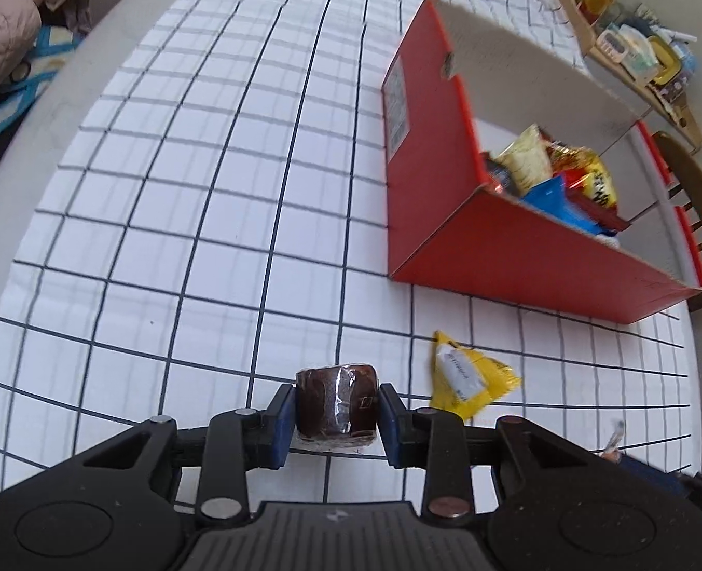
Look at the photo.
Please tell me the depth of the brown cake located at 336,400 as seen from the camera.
13.1 cm
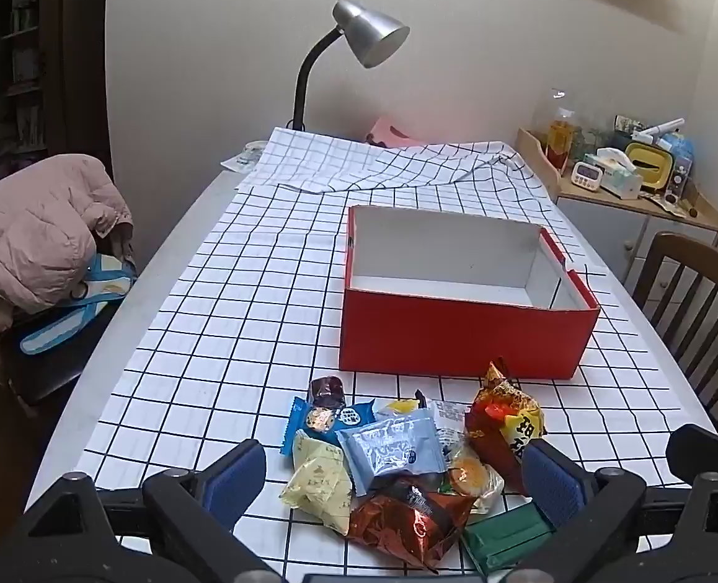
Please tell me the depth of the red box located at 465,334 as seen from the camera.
47.0 cm
